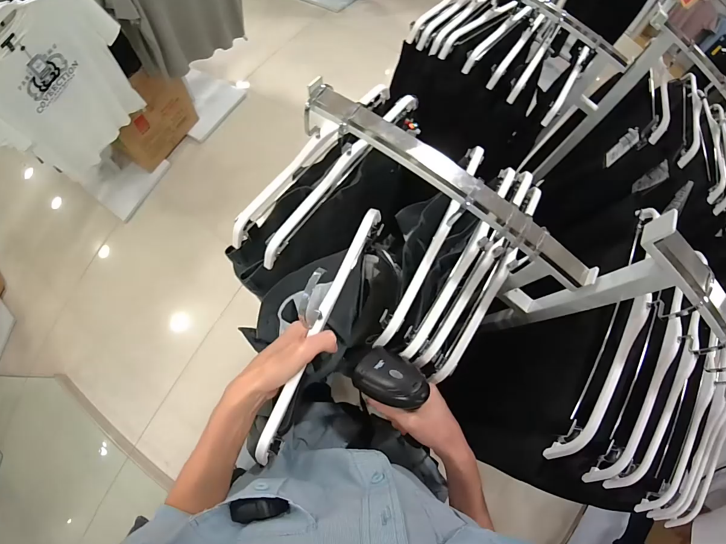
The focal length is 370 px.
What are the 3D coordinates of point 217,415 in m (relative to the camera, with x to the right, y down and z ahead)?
(-0.158, 0.157, 0.364)

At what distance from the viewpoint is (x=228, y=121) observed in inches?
72.34

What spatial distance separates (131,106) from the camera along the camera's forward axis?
1153 millimetres

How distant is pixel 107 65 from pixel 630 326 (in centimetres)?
149.1

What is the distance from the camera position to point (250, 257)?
567 mm

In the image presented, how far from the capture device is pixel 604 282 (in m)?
0.36

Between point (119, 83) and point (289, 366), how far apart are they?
4.172 ft

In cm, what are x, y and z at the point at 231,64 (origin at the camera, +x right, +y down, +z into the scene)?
(-77.2, -125.7, 188.5)

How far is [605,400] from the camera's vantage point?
30.3cm

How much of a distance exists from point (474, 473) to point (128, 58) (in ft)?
5.53

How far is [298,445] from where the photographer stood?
19.58 inches

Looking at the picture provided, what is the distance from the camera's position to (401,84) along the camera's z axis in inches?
27.82

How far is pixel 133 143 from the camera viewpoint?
144.9 cm

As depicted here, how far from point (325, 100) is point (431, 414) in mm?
404

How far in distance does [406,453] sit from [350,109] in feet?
1.59

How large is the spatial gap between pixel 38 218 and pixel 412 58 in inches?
113.25

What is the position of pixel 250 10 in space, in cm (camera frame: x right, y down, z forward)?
(-75.9, -185.4, 206.0)

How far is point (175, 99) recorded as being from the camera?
1.49 m
